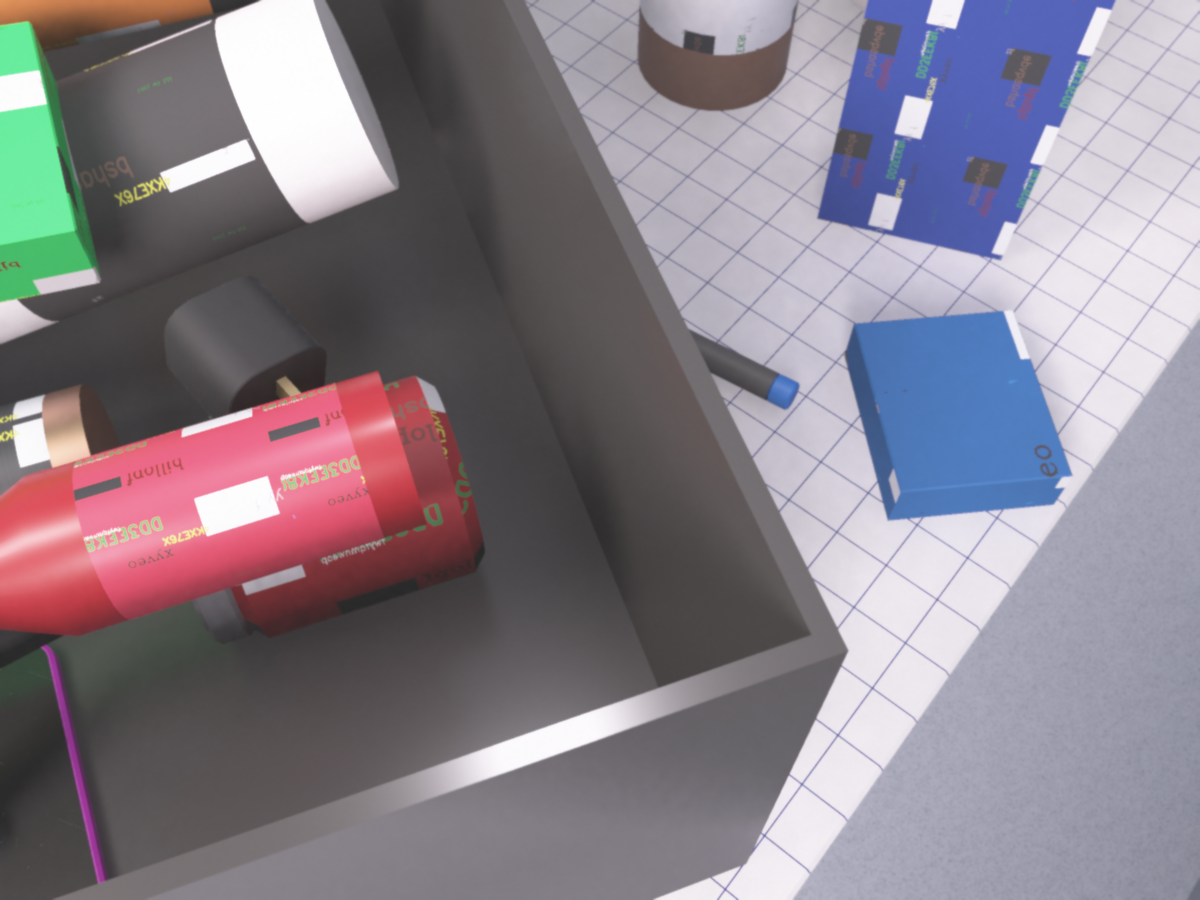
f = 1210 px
Q: What's the difference between how far the point at x=1093, y=8 is and how far the point at x=249, y=485 is from the camera? (Unit: cm) Leave out the unit.
A: 11.1
Q: What's the difference between how far the box seen at x=954, y=415 is and how far the point at x=185, y=431 is from the camera? (Unit: cm) Leave out the unit.
A: 14.8
Q: What's the difference between how far the point at x=758, y=15 is and how far the point at x=852, y=571 is from the camera? (Unit: cm) Leave out the unit.
A: 9.7
Q: Is the point at x=50, y=333 at less than 80 centimetres from the camera?
A: Yes
Q: please estimate depth for the point at x=879, y=29
(Unit: cm) Leave out the unit.
A: 53.8
Q: how far between the box seen at x=954, y=415 and the point at x=50, y=333
(Unit: cm) Leave out the unit.
A: 43.8
